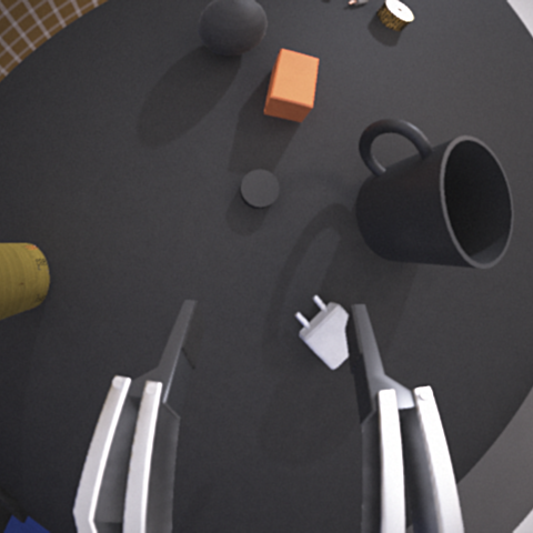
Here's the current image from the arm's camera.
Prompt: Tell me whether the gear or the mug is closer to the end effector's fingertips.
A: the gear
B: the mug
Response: B

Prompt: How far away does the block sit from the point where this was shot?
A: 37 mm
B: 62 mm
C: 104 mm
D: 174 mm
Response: D

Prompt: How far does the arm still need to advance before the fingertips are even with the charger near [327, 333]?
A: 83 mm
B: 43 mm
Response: B

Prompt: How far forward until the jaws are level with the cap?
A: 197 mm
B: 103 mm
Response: B

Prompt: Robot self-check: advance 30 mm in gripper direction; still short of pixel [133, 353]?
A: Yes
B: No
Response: B

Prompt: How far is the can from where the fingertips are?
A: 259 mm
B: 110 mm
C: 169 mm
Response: C

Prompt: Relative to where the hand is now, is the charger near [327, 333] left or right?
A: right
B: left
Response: A

